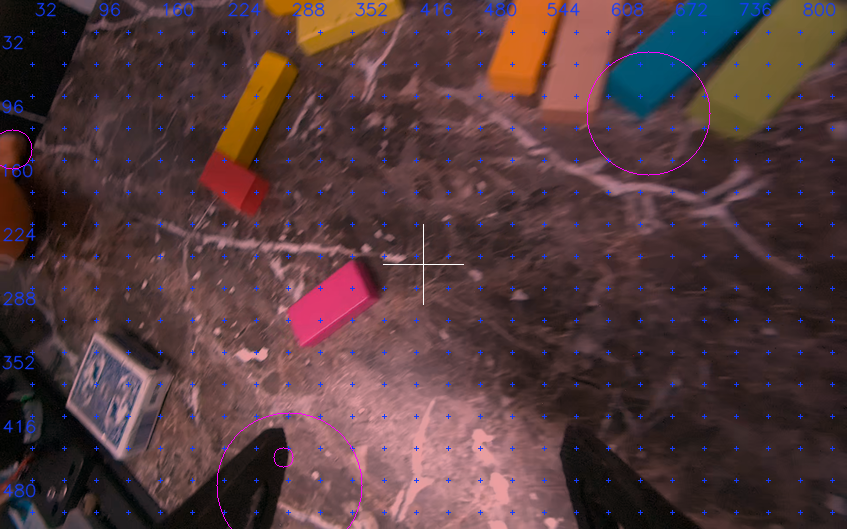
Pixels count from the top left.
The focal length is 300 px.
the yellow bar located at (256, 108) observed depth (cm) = 25.0
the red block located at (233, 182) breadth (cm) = 3.0
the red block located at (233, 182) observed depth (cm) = 24.4
